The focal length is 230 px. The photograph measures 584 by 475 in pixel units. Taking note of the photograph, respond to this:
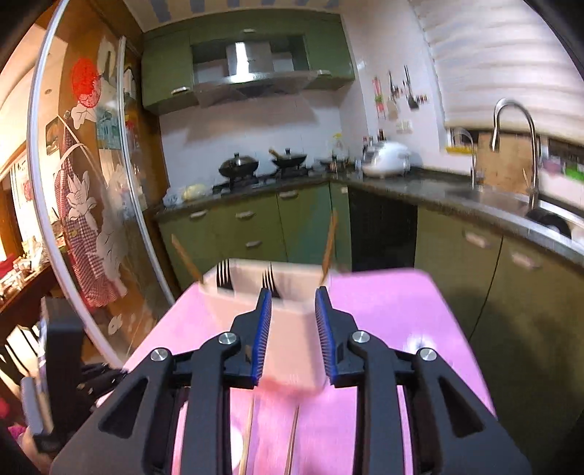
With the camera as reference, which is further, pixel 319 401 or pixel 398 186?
pixel 398 186

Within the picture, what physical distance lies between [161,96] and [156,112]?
0.974 feet

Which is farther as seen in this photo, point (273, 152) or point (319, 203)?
point (319, 203)

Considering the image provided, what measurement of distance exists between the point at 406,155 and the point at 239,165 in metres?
1.140

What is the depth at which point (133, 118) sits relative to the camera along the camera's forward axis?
1150 mm

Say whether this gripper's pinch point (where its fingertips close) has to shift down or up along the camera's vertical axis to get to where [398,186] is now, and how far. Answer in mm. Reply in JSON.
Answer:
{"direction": "up", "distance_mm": 303}

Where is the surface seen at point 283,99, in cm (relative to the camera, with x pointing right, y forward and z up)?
(-6.6, 182.6, 133.1)

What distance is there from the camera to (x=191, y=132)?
1.713 m

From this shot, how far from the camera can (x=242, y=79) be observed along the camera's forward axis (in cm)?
128.0

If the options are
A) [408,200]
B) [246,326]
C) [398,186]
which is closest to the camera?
[246,326]

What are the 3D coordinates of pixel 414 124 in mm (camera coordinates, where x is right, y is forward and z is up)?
(868, 1245, 815)

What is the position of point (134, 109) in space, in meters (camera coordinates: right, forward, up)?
(-1.146, 1.141, 0.967)

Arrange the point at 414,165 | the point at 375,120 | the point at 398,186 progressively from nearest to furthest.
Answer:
the point at 398,186 < the point at 414,165 < the point at 375,120

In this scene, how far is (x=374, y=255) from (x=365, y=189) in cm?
37.9

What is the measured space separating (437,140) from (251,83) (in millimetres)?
1353

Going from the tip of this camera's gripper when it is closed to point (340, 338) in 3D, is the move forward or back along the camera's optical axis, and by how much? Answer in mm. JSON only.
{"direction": "back", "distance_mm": 51}

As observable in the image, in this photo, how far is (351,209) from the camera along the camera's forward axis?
4.545ft

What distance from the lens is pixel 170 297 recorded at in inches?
53.49

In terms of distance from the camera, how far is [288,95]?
5.992 feet

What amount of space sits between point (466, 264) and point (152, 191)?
1943 mm

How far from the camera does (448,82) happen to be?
0.858 metres

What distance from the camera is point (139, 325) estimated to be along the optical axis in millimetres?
873

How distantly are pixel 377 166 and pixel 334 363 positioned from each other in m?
1.340

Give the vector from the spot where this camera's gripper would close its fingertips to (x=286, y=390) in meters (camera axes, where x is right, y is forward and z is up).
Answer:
(-0.006, 0.124, -0.164)

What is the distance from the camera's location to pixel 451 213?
0.620 m

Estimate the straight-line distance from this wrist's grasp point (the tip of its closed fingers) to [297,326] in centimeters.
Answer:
7.1

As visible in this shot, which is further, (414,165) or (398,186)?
(414,165)
